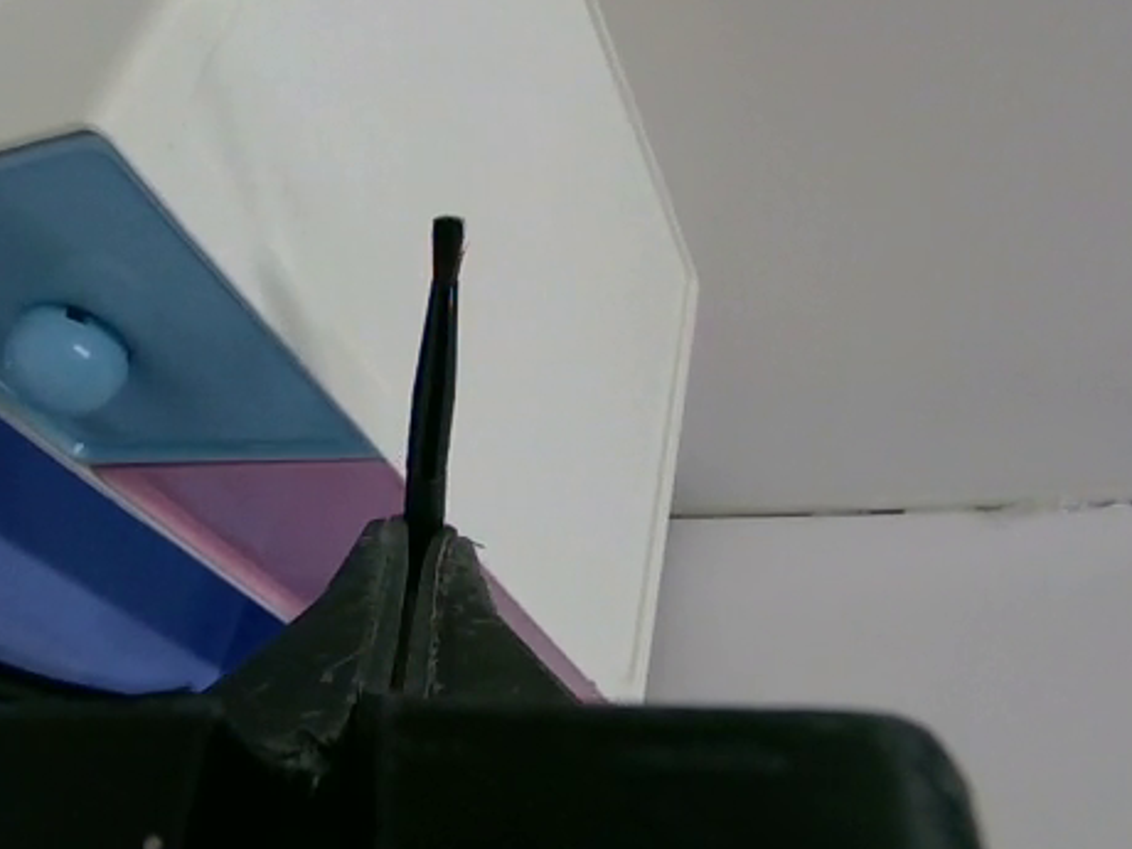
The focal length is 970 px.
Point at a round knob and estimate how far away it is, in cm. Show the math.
Position in the image: (67, 362)
Edge pixels: (10, 333), (118, 387)
Size in pixels = √((118 − 10)² + (387 − 333)²) = 121 px
Actual size ≈ 1.8 cm
Depth = focal length × actual size / size in pixels = 970 × 1.8 / 121 = 14.4 cm
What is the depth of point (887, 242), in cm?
55.0
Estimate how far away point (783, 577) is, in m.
0.801
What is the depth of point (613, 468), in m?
0.269
